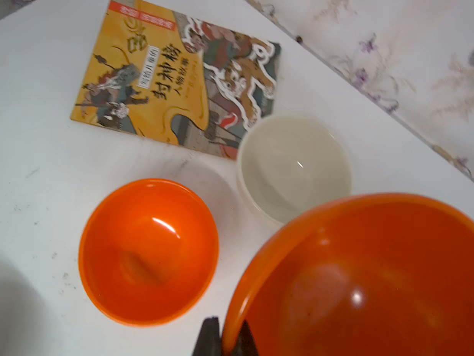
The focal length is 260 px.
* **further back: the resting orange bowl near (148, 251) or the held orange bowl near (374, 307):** The resting orange bowl
